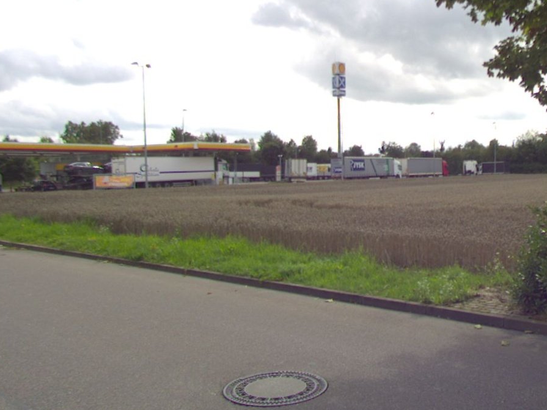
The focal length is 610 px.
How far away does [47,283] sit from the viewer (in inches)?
403

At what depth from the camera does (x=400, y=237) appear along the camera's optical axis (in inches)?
397

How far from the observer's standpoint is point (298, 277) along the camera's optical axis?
8.87m

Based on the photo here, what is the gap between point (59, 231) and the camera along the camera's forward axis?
56.6 feet

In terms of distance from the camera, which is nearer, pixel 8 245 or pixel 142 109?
pixel 8 245

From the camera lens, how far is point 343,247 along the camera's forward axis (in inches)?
433

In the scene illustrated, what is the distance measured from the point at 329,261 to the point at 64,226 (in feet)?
29.9

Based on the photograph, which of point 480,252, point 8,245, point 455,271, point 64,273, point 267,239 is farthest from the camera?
point 8,245

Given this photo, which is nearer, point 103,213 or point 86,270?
point 86,270

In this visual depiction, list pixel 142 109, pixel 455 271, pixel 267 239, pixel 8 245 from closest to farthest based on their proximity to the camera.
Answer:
1. pixel 455 271
2. pixel 267 239
3. pixel 8 245
4. pixel 142 109

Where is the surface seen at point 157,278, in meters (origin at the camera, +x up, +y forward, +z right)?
(-1.13, 10.22, -1.78)

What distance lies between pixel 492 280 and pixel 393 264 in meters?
1.90

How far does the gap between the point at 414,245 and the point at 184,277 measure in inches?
147

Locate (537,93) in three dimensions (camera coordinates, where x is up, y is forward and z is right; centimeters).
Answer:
(131, 695, 319)

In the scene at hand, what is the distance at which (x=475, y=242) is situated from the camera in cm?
895

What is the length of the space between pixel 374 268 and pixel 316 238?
2656mm

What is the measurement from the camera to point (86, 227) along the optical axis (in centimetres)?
1687

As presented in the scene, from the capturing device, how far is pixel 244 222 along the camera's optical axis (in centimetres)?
1325

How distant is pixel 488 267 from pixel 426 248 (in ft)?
3.35

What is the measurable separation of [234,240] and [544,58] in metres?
7.47

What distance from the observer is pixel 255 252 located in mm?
11070

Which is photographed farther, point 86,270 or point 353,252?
point 86,270

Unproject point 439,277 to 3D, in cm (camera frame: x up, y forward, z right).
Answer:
(-98, 823, 231)
